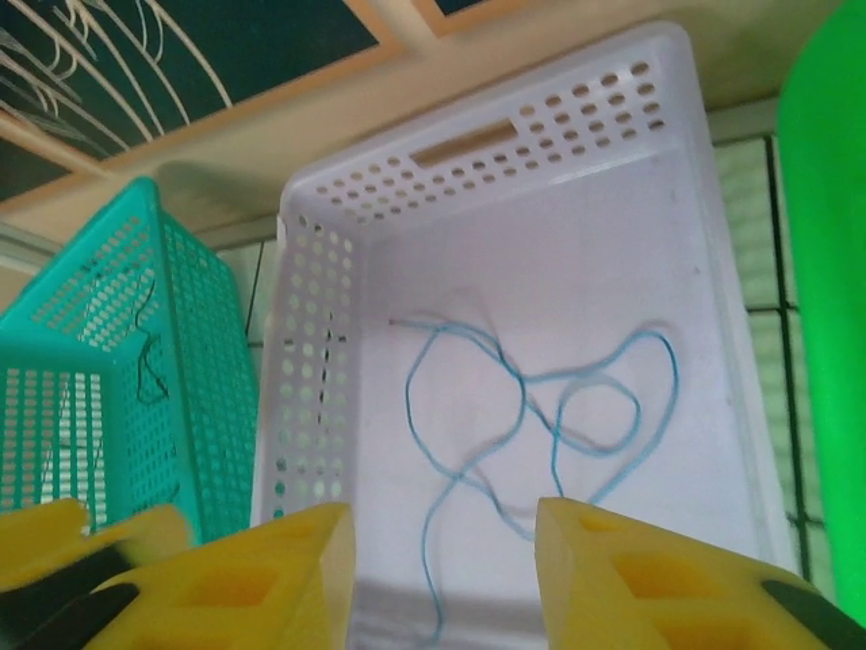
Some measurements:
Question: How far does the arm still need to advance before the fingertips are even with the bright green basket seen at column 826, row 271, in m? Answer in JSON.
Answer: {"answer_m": 0.100}

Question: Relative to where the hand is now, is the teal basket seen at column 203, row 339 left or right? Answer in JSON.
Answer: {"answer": "left"}

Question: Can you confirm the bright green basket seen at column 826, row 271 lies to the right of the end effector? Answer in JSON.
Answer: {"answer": true}

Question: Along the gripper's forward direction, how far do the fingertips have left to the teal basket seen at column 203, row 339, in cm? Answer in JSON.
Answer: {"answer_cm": 27.6}

